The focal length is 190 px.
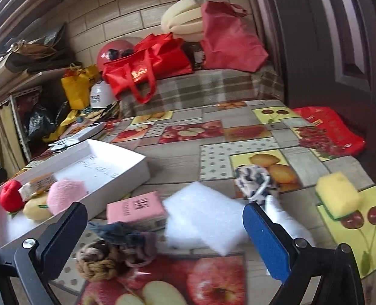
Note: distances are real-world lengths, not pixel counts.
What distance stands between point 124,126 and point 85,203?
45.8cm

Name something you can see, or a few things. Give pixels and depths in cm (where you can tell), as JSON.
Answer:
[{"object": "pink tissue pack", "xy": [137, 206], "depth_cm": 21.2}, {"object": "yellow sponge", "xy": [337, 196]}, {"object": "table", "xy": [242, 132], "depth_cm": 42.1}, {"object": "patterned scrunchie", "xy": [253, 180], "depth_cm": 19.0}, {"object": "tray", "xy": [119, 168]}]

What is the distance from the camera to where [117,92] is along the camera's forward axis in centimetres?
78.7

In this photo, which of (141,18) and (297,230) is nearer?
(297,230)

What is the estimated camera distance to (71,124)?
96.6 cm

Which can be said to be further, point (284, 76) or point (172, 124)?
point (284, 76)

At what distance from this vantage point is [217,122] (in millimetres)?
504

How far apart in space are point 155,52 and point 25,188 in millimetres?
695

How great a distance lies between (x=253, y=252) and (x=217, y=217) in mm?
57

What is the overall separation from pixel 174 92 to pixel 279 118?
1.548 ft

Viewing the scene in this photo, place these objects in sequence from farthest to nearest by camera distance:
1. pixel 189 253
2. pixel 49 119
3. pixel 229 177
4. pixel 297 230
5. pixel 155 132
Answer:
pixel 49 119 → pixel 155 132 → pixel 229 177 → pixel 189 253 → pixel 297 230

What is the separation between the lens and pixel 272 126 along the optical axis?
16.68 inches

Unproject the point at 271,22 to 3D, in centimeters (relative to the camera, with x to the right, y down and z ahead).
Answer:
(39.7, -56.8, 62.2)

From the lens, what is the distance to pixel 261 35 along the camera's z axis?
29.23 inches

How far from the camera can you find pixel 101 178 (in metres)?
0.329

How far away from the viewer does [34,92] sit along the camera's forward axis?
937 mm

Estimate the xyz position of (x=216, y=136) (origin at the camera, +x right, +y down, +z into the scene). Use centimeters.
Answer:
(6.8, -3.7, 42.7)

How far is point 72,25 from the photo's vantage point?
0.916 meters
